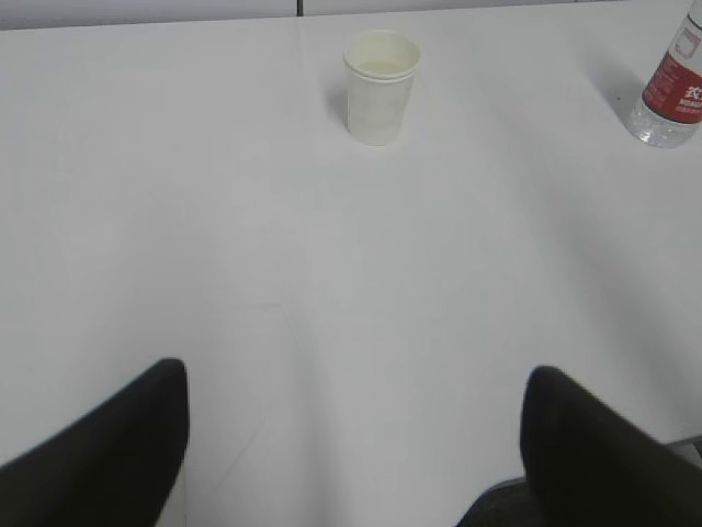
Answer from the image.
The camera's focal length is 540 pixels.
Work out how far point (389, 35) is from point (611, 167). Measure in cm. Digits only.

25

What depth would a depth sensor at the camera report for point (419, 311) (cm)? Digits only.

41

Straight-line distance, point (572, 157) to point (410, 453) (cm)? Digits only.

34

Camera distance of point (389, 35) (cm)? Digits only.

51

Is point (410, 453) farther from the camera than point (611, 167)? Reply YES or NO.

NO.

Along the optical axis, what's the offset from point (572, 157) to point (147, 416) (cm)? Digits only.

-43

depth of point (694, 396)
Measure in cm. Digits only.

37

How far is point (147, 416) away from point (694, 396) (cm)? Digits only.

40

